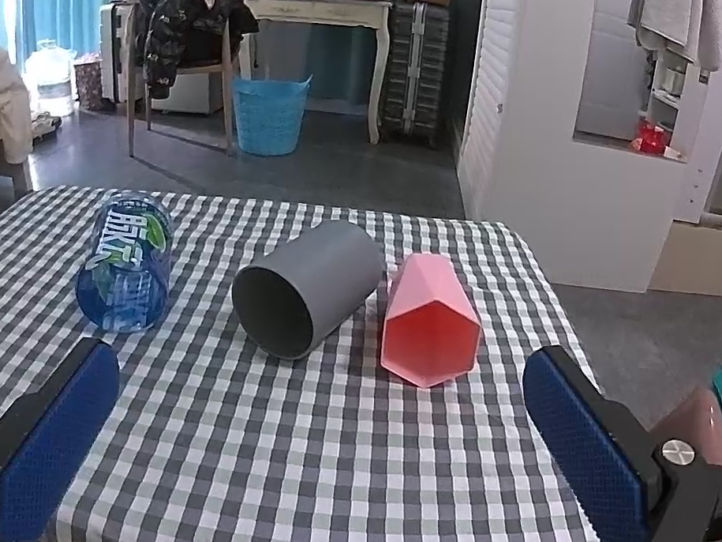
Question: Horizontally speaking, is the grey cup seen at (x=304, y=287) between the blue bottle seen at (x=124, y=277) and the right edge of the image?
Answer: yes

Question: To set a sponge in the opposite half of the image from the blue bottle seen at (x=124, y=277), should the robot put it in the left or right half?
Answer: right

